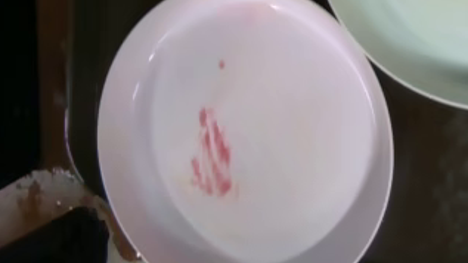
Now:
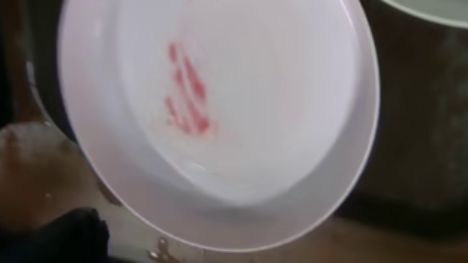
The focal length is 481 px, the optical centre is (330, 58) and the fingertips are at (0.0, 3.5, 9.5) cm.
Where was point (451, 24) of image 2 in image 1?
[459, 106]
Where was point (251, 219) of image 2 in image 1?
out of view
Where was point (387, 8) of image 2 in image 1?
[402, 89]
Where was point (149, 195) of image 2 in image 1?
[167, 250]
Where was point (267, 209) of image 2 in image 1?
out of view
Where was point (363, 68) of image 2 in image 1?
[377, 143]
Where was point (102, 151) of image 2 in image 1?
[127, 205]
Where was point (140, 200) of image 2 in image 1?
[157, 253]
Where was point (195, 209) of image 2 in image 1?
out of view
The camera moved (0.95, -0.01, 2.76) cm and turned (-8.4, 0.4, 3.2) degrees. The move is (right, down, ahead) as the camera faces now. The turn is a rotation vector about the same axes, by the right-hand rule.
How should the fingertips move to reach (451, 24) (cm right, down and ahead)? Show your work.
Same point in image 1: (459, 106)
Lens distortion: small
With the camera's turn undone = (459, 106) rotated by (8.4, -0.4, -3.2) degrees = (456, 28)
Disparity in x = 456 - 451 = 5 px, too small to triangulate
Depth by eye: about 21.3 cm
Right of the camera = (x - centre x) * depth / focal length = (451 - 330) * 21.3 / 481 = 5.4 cm
Down from the camera = (y - centre y) * depth / focal length = (24 - 58) * 21.3 / 481 = -1.5 cm
Offset = (right, down, depth) - fingertips = (5.4, -1.5, 21.3) - (0.0, 3.5, 9.5) = (5.4, -5.0, 11.8) cm
Would the fingertips close on that exact spot? no
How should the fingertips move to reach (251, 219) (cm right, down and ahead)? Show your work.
Same point in image 1: out of view, so can't triangulate
Depth by eye: about 27.9 cm
Right of the camera = (x - centre x) * depth / focal length = (251 - 330) * 27.9 / 481 = -4.6 cm
Down from the camera = (y - centre y) * depth / focal length = (219 - 58) * 27.9 / 481 = 9.3 cm
Offset = (right, down, depth) - fingertips = (-4.6, 9.3, 27.9) - (0.0, 3.5, 9.5) = (-4.6, 5.8, 18.4) cm
Would the fingertips close on that exact spot? no
